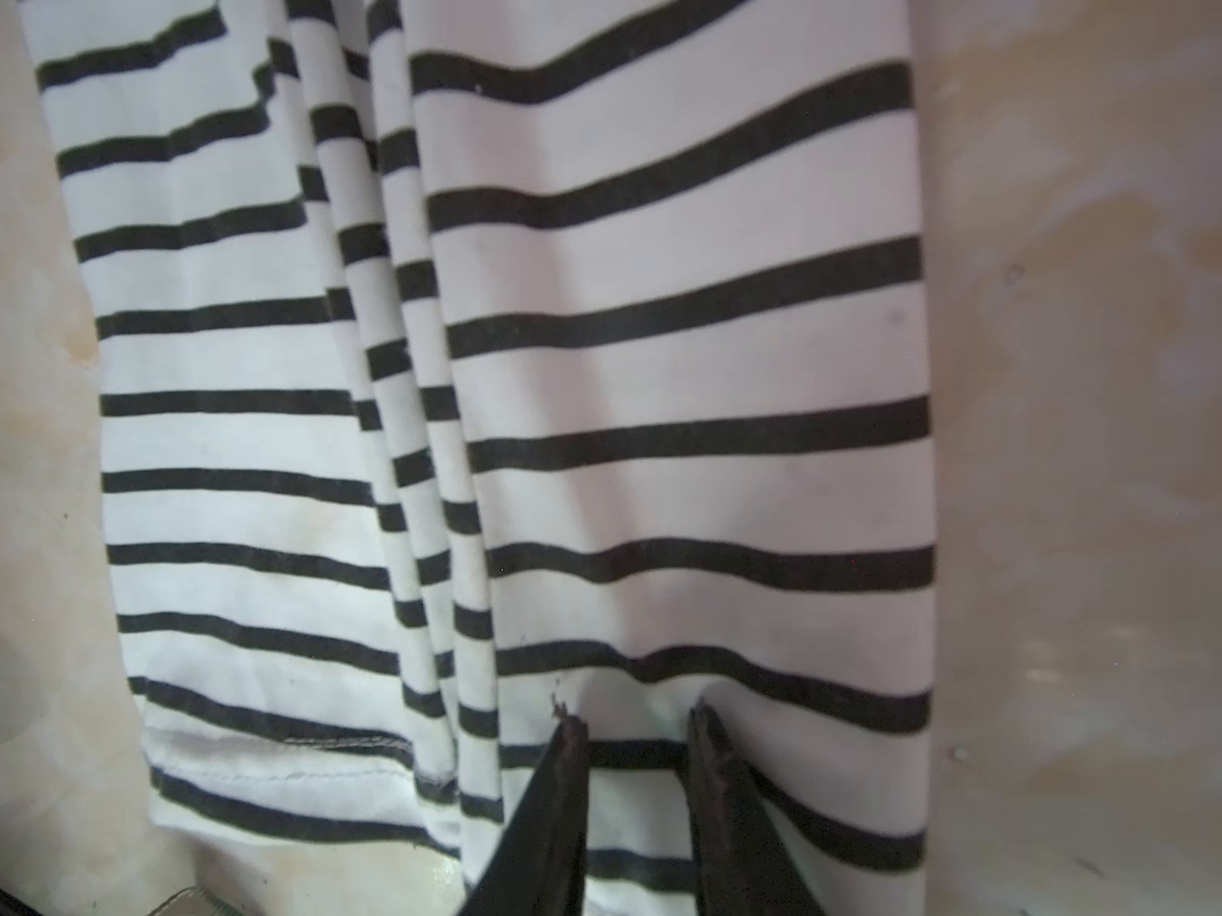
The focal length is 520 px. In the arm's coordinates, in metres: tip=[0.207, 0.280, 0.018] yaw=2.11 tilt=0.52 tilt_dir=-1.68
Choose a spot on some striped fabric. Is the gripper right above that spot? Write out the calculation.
Striped fabric: at (503, 262)
Going straight down, the gripper lands at: (632, 737)
Offset right in the image ~ -0.019 m
Offset up in the image ~ 0.078 m
Image right, in the arm's axes = (cos(yaw), sin(yaw)) = (cos(2.11), sin(2.11)) = (-0.513, 0.858)
Image up, in the arm's axes = (-sin(yaw), cos(yaw)) = (-0.858, -0.513)
Move = offset right * image right + offset up * image up = -0.019 * (-0.513, 0.858) + 0.078 * (-0.858, -0.513) = (-0.057, -0.056) m
Goal = tip + move = (0.207, 0.280) + (-0.057, -0.056) = (0.150, 0.224) m
Distance to move = sqrt((-0.057)**2 + (-0.056)**2) = 0.080 m
Lined up (within 0.02 m)? 0.080 >= 0.02, so no
